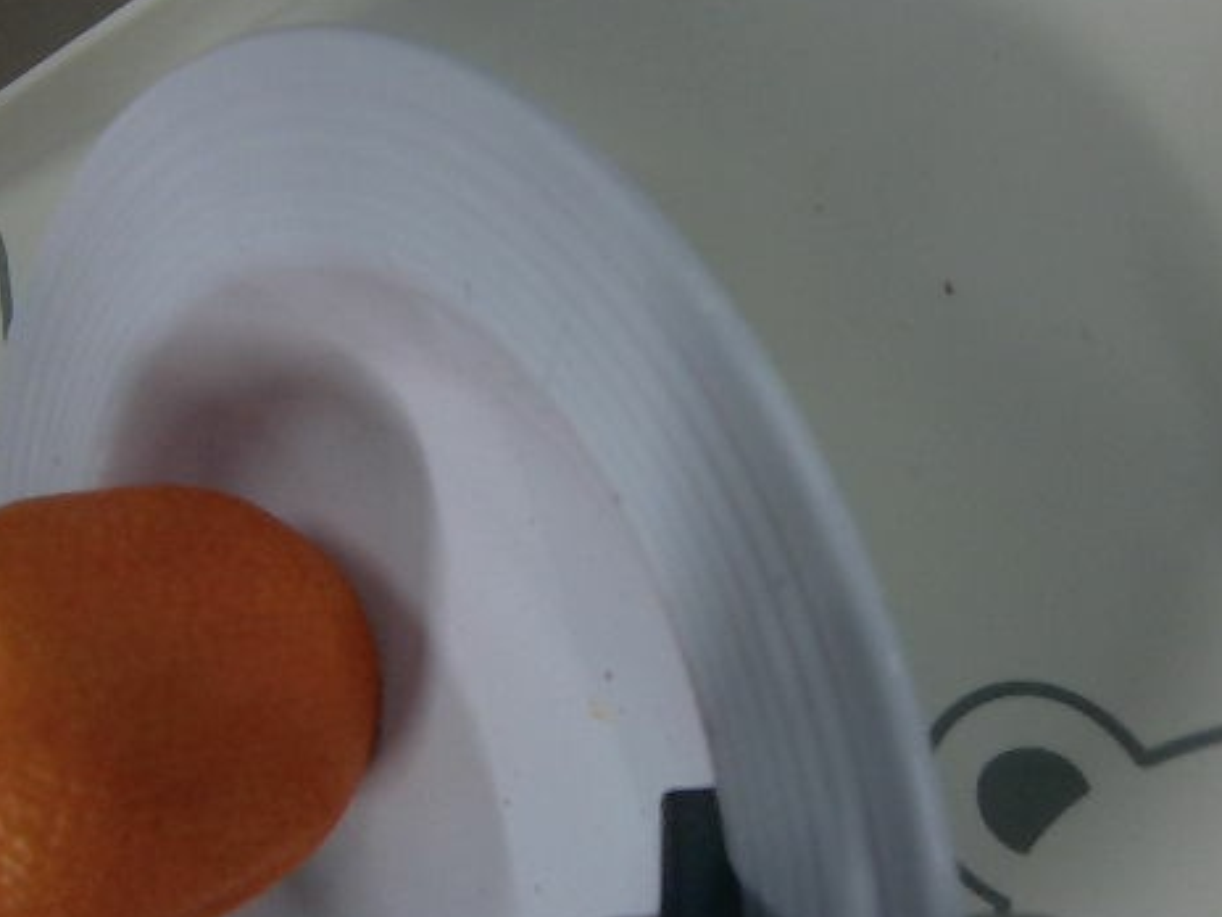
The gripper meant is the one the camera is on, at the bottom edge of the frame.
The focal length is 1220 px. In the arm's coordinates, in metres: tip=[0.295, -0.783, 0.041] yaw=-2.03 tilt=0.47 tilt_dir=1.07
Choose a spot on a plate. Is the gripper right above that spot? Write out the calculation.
Plate: pixel (341, 291)
Going straight down, the gripper lands at: (843, 787)
Error right in the picture ≈ -0.052 m
Error up in the picture ≈ 0.077 m
Picture right, in the arm's axes = (cos(yaw), sin(yaw)) = (cos(-2.03), sin(-2.03)) = (-0.443, -0.896)
Picture up, in the arm's axes = (-sin(yaw), cos(yaw)) = (0.896, -0.443)
Move = error right · picture right + error up · picture up = -0.052 · (-0.443, -0.896) + 0.077 · (0.896, -0.443) = (0.092, 0.012) m
Target = tip + move = (0.295, -0.783) + (0.092, 0.012) = (0.387, -0.771) m
Distance to move = √(0.092² + 0.012²) = 0.093 m
Lined up (within 0.02 m)? 0.093 ≥ 0.02, so no
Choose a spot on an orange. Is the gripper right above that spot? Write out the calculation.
Orange: pixel (125, 681)
Going straight down, the gripper lands at: (843, 787)
Error right in the picture ≈ -0.082 m
Error up in the picture ≈ 0.024 m
Picture right, in the arm's axes = (cos(yaw), sin(yaw)) = (cos(-2.03), sin(-2.03)) = (-0.443, -0.896)
Picture up, in the arm's axes = (-sin(yaw), cos(yaw)) = (0.896, -0.443)
Move = error right · picture right + error up · picture up = -0.082 · (-0.443, -0.896) + 0.024 · (0.896, -0.443) = (0.058, 0.063) m
Target = tip + move = (0.295, -0.783) + (0.058, 0.063) = (0.353, -0.720) m
Distance to move = √(0.058² + 0.063²) = 0.086 m
Lined up (within 0.02 m)? 0.086 ≥ 0.02, so no
